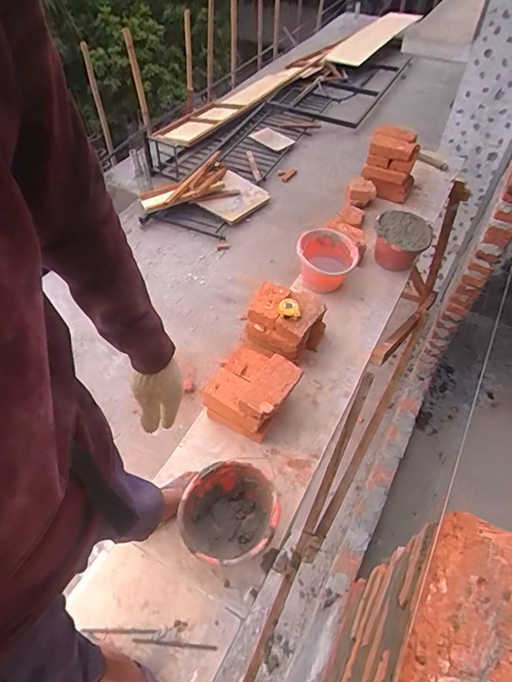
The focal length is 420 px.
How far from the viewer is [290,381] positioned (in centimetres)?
123.0

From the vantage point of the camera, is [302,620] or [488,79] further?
[488,79]

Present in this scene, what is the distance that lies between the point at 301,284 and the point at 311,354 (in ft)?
1.216

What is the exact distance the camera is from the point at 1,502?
0.698ft

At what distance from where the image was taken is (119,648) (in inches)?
38.51

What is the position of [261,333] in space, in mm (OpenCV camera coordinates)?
(19, -26, 1397)

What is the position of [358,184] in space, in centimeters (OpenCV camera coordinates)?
(48.3, -74.2, 199.4)

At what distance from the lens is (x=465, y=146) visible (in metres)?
2.477

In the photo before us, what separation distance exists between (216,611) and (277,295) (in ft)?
2.964

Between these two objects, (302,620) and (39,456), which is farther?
(302,620)

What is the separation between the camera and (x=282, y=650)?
1914 millimetres

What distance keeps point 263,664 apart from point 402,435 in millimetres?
1272

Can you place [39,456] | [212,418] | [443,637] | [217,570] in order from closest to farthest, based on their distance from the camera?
[39,456]
[443,637]
[217,570]
[212,418]

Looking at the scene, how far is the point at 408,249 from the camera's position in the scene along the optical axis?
175.9 cm

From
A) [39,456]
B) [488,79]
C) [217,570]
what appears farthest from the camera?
[488,79]

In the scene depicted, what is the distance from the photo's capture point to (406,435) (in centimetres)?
225.6

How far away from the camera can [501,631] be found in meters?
0.401

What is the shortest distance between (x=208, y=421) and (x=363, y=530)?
1.156 meters

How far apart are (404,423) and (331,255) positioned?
45.61 inches

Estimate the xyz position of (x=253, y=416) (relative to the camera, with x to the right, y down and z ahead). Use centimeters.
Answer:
(-0.7, 21.3, 118.4)

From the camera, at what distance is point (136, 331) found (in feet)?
1.679

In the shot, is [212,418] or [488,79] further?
[488,79]

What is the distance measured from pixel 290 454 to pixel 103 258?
0.999m
